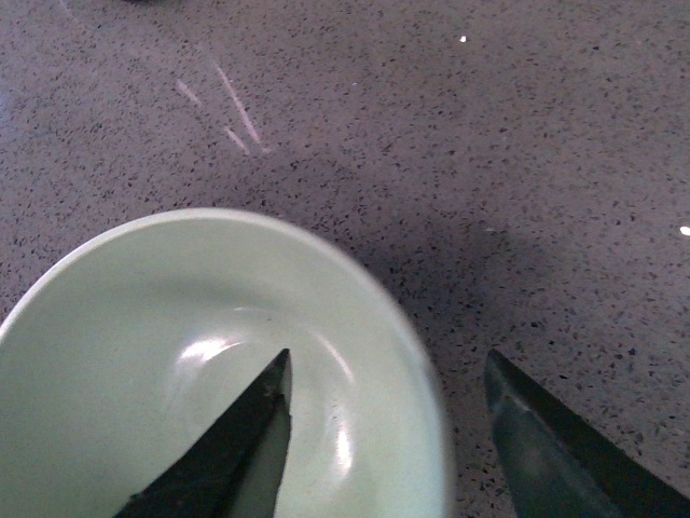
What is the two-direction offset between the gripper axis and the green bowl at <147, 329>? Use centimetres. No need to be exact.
Left: 8 centimetres and down: 3 centimetres.
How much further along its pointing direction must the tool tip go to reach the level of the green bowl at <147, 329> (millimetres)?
49 millimetres.
